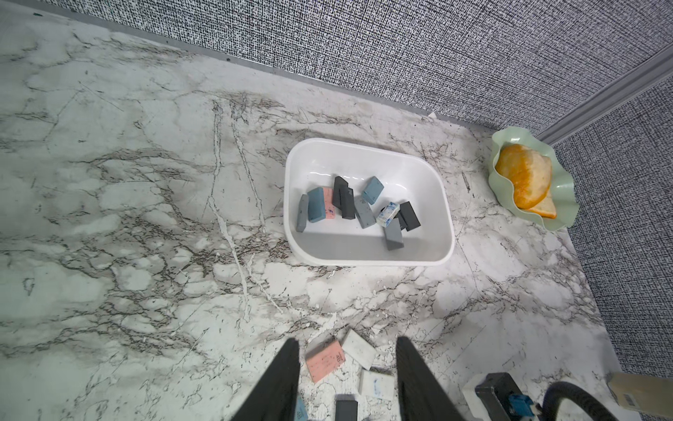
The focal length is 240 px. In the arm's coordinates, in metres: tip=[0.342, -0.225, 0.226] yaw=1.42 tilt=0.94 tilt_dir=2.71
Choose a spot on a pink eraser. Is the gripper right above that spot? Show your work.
Pink eraser: at (326, 361)
Where the gripper would land: (279, 334)
Gap right in the image ≈ 0.057 m
Gap up in the image ≈ -0.027 m
Image right, in the arm's axes = (cos(yaw), sin(yaw)) = (cos(1.42), sin(1.42)) = (0.150, 0.989)
Image up, in the arm's axes = (-sin(yaw), cos(yaw)) = (-0.989, 0.150)
Move = gap right · image right + gap up · image up = 0.057 · (0.150, 0.989) + (-0.027) · (-0.989, 0.150) = (0.035, 0.052) m
New position = tip + move = (0.342, -0.225) + (0.035, 0.052) = (0.377, -0.173) m
Length of the move = √(0.035² + 0.052²) = 0.063 m
Lined up (within 0.02 m)? 0.063 ≥ 0.02, so no
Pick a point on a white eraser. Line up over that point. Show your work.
White eraser: at (356, 347)
Where the gripper would land: (279, 334)
Gap right in the image ≈ 0.094 m
Gap up in the image ≈ -0.014 m
Image right, in the arm's axes = (cos(yaw), sin(yaw)) = (cos(1.42), sin(1.42)) = (0.150, 0.989)
Image up, in the arm's axes = (-sin(yaw), cos(yaw)) = (-0.989, 0.150)
Move = gap right · image right + gap up · image up = 0.094 · (0.150, 0.989) + (-0.014) · (-0.989, 0.150) = (0.028, 0.091) m
New position = tip + move = (0.342, -0.225) + (0.028, 0.091) = (0.370, -0.134) m
Length of the move = √(0.028² + 0.091²) = 0.095 m
Lined up before the move (within 0.02 m)? 0.095 ≥ 0.02, so no
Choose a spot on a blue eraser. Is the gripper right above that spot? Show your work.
Blue eraser: at (316, 196)
Where the gripper would land: (279, 334)
Gap right in the image ≈ 0.032 m
Gap up in the image ≈ 0.164 m
Image right, in the arm's axes = (cos(yaw), sin(yaw)) = (cos(1.42), sin(1.42)) = (0.150, 0.989)
Image up, in the arm's axes = (-sin(yaw), cos(yaw)) = (-0.989, 0.150)
Move = gap right · image right + gap up · image up = 0.032 · (0.150, 0.989) + 0.164 · (-0.989, 0.150) = (-0.157, 0.056) m
New position = tip + move = (0.342, -0.225) + (-0.157, 0.056) = (0.185, -0.169) m
Length of the move = √((-0.157)² + 0.056²) = 0.167 m
Lined up (within 0.02 m)? 0.167 ≥ 0.02, so no
